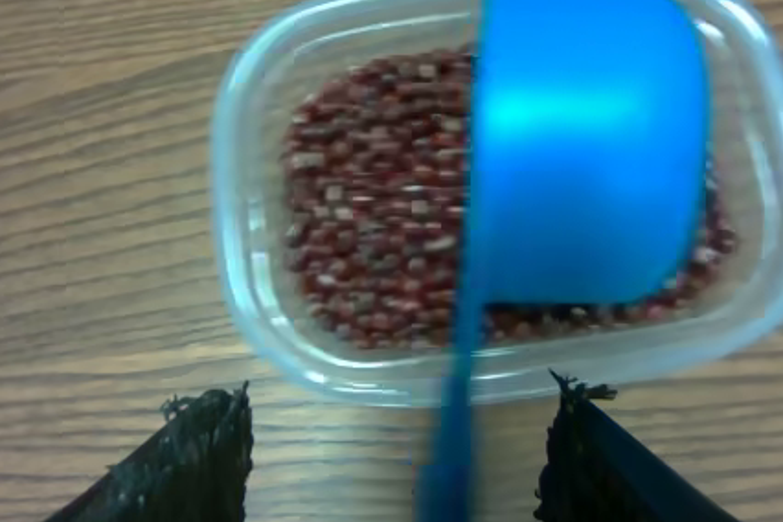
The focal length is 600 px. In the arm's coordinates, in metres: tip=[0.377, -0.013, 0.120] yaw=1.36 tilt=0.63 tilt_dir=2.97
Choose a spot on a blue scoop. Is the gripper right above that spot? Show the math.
Blue scoop: at (587, 135)
Going straight down, the gripper lands at: (413, 387)
Gap right in the image ≈ 0.037 m
Gap up in the image ≈ 0.055 m
Image right, in the arm's axes = (cos(yaw), sin(yaw)) = (cos(1.36), sin(1.36)) = (0.209, 0.978)
Image up, in the arm's axes = (-sin(yaw), cos(yaw)) = (-0.978, 0.209)
Move = gap right * image right + gap up * image up = 0.037 * (0.209, 0.978) + 0.055 * (-0.978, 0.209) = (-0.046, 0.048) m
Goal = tip + move = (0.377, -0.013) + (-0.046, 0.048) = (0.331, 0.035) m
Length of the move = sqrt((-0.046)^2 + 0.048^2) = 0.066 m
Lined up (within 0.02 m)? 0.066 >= 0.02, so no
